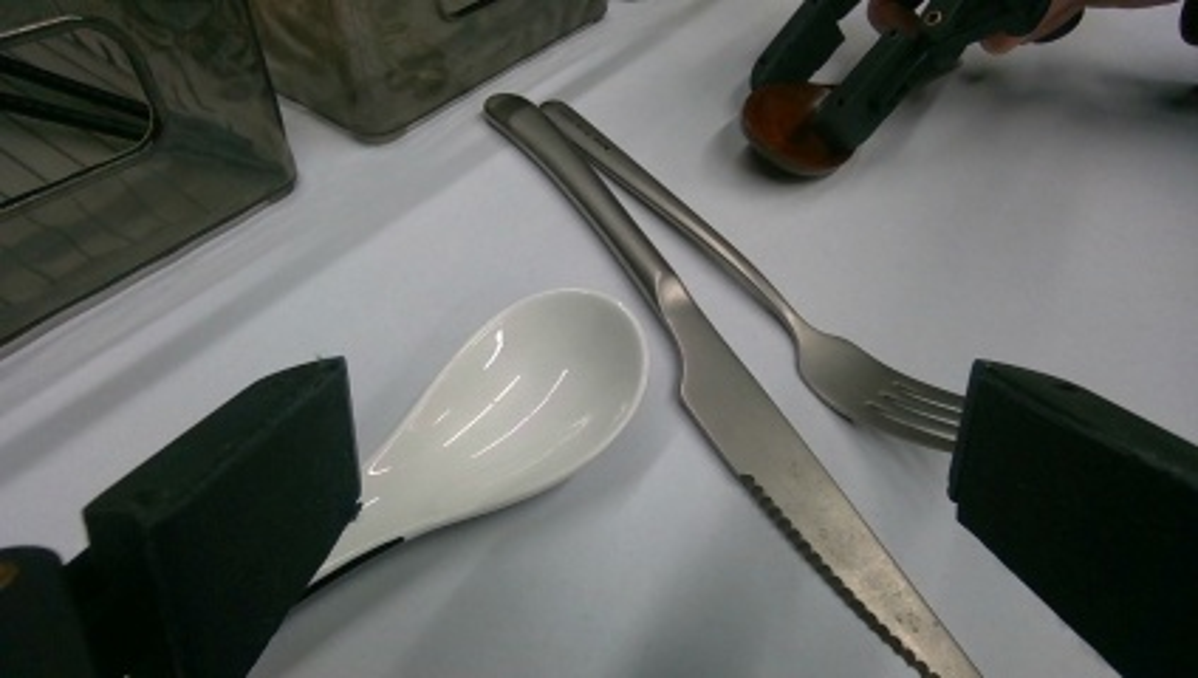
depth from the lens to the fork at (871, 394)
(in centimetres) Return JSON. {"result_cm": 16.0}
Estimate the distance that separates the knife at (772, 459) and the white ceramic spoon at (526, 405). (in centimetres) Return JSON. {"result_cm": 5.9}
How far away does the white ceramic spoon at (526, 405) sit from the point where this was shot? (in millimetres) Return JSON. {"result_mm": 139}
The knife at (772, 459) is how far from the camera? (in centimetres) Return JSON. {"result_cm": 14.5}
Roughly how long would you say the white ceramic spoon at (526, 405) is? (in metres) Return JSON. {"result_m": 0.070}
